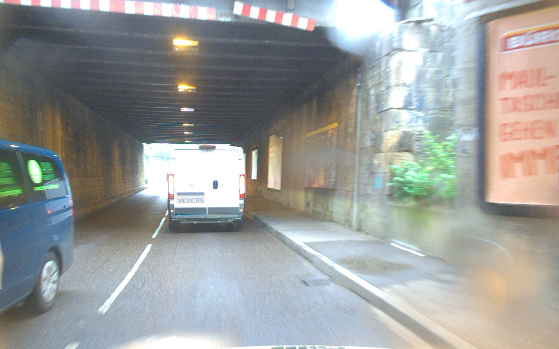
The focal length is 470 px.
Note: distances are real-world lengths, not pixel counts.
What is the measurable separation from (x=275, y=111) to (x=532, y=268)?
1846 centimetres

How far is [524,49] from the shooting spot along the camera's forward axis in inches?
258

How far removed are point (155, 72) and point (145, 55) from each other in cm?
294

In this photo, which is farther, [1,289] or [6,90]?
[6,90]

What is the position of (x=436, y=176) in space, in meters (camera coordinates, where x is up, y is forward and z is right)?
(-0.08, 8.51, 2.76)

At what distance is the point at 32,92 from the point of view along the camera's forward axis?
13.9 metres

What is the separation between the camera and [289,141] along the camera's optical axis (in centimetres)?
2023

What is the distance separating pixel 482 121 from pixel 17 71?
1200 centimetres

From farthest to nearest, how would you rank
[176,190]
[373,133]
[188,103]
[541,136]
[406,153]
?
1. [188,103]
2. [176,190]
3. [373,133]
4. [406,153]
5. [541,136]

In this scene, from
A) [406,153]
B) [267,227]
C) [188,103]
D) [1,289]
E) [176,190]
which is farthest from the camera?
[188,103]

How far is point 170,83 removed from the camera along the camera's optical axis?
17.2m

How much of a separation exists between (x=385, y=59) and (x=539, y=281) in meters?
5.67

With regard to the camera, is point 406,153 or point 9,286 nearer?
point 9,286

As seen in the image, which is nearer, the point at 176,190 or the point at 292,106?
the point at 176,190

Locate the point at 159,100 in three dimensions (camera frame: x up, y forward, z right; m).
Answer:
(3.08, 21.36, -5.66)

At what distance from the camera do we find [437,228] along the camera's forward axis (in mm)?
7903

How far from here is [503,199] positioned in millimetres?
6569

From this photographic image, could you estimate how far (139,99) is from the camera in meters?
19.9

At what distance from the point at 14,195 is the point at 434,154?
6678 millimetres

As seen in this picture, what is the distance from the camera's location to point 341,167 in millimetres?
13105

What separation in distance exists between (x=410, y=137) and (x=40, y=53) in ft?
34.3

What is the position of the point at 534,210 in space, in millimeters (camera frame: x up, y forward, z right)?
(-498, 6378, 3398)

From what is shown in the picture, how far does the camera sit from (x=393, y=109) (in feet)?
32.3
